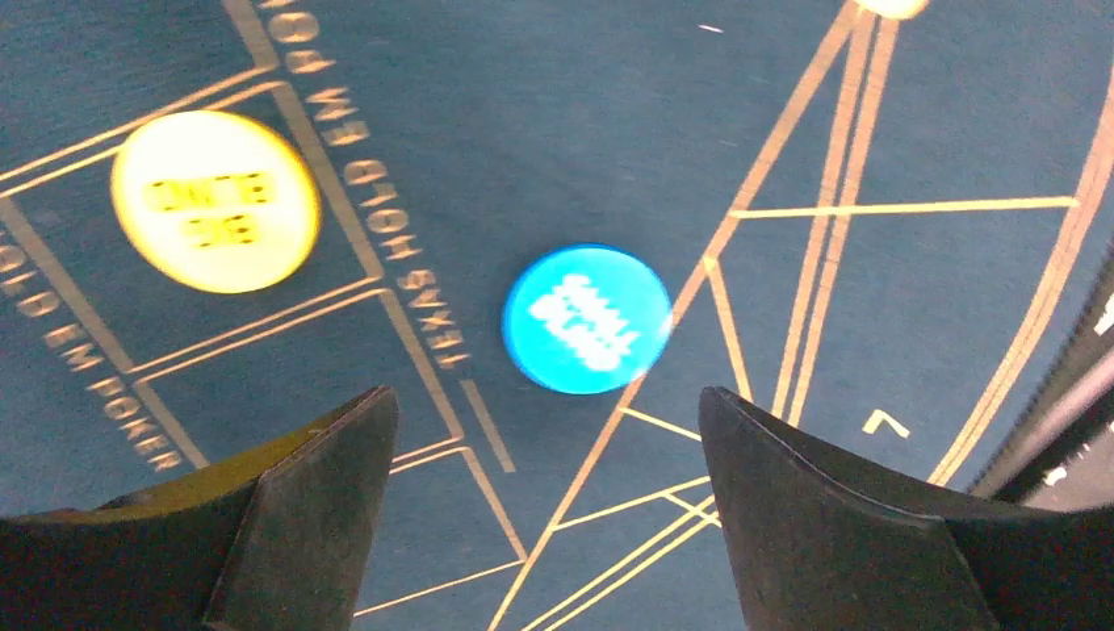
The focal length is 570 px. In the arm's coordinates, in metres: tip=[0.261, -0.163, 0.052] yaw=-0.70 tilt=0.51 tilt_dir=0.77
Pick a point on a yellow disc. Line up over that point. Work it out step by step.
Yellow disc: pixel (214, 191)
Where the gripper would land: (547, 344)
Offset right in the image ≈ -0.092 m
Offset up in the image ≈ 0.048 m
Image right, in the arm's axes = (cos(yaw), sin(yaw)) = (cos(-0.70), sin(-0.70)) = (0.765, -0.644)
Image up, in the arm's axes = (-sin(yaw), cos(yaw)) = (0.644, 0.765)
Move = offset right × image right + offset up × image up = -0.092 × (0.765, -0.644) + 0.048 × (0.644, 0.765) = (-0.039, 0.096) m
Goal = tip + move = (0.261, -0.163) + (-0.039, 0.096) = (0.222, -0.067) m
Length of the move = √((-0.039)² + 0.096²) = 0.104 m
Lined up already (within 0.02 m)? 0.104 ≥ 0.02, so no
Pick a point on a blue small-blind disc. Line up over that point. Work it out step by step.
Blue small-blind disc: pixel (586, 312)
Where the gripper would land: (547, 344)
Offset right in the image ≈ 0.012 m
Offset up in the image ≈ 0.010 m
Image right, in the arm's axes = (cos(yaw), sin(yaw)) = (cos(-0.70), sin(-0.70)) = (0.765, -0.644)
Image up, in the arm's axes = (-sin(yaw), cos(yaw)) = (0.644, 0.765)
Move = offset right × image right + offset up × image up = 0.012 × (0.765, -0.644) + 0.010 × (0.644, 0.765) = (0.016, 0.000) m
Goal = tip + move = (0.261, -0.163) + (0.016, 0.000) = (0.277, -0.163) m
Length of the move = √(0.016² + 0.000²) = 0.016 m
Lined up already (within 0.02 m)? 0.016 < 0.02, so yes
